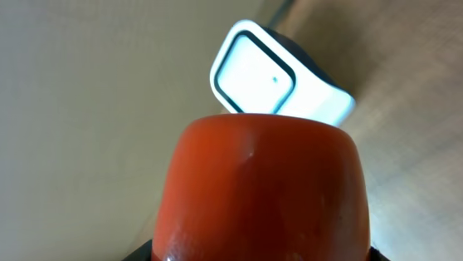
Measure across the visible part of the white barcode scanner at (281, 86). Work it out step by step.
Physical size ≈ 14.4 cm
Endpoints: (217, 54), (344, 117)
Size in pixels = sqrt((344 - 217)^2 + (117 - 54)^2) = 142 px
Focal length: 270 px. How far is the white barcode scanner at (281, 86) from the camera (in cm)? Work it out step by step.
Distance from the camera = focal length * physical size / size in pixels = 270 * 14.4 / 142 = 27.4 cm
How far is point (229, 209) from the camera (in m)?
0.066
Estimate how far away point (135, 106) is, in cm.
34.7
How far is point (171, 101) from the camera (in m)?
0.367
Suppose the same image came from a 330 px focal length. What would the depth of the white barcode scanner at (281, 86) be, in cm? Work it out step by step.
Distance from the camera = focal length * physical size / size in pixels = 330 * 14.4 / 142 = 33.5 cm
